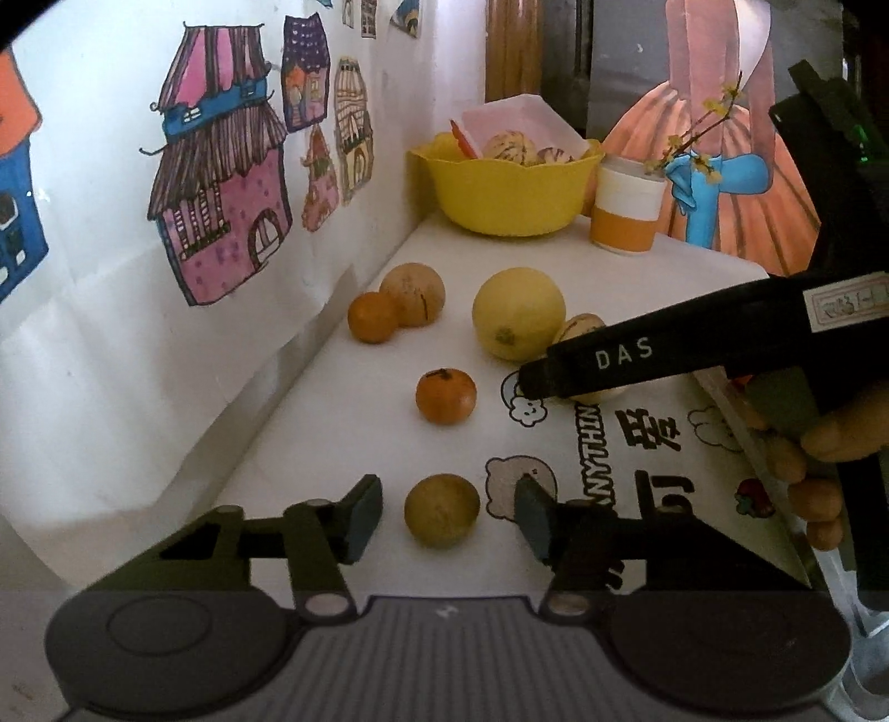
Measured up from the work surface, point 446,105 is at 14.7 cm.
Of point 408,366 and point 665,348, point 665,348 is higher.
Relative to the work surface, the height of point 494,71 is 20.2 cm.
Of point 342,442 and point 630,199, point 630,199 is higher.
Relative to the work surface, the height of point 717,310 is 10.0 cm.
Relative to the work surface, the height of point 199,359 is 6.5 cm.
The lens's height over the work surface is 14.5 cm.
